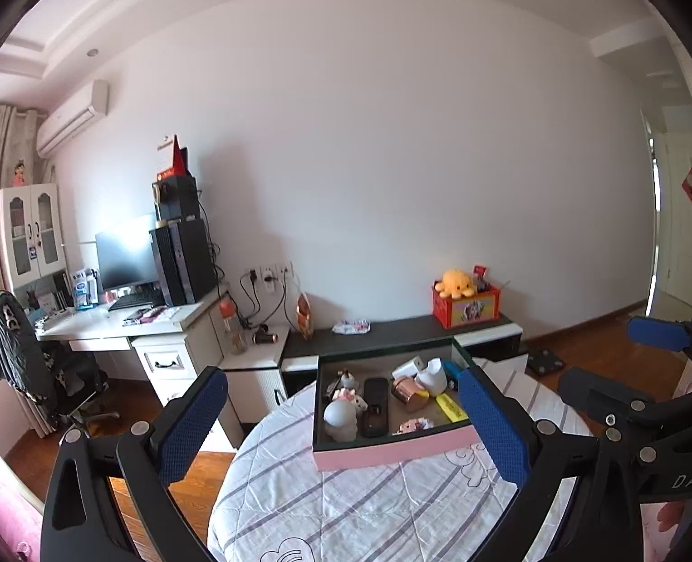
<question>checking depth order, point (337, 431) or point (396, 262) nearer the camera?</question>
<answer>Point (337, 431) and point (396, 262) differ in depth, and the closer of them is point (337, 431).</answer>
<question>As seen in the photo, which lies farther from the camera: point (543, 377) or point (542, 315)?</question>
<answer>When point (543, 377) and point (542, 315) are compared by camera distance, the farther is point (542, 315).</answer>
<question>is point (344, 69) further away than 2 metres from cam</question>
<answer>No.</answer>
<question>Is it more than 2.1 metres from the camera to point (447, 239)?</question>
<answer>No.</answer>
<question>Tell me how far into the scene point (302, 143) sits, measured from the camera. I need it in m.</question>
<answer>The image puts point (302, 143) at a depth of 1.28 metres.</answer>
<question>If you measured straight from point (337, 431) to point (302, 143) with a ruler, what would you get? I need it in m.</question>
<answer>The 3D distance between point (337, 431) and point (302, 143) comes to 1.31 metres.</answer>
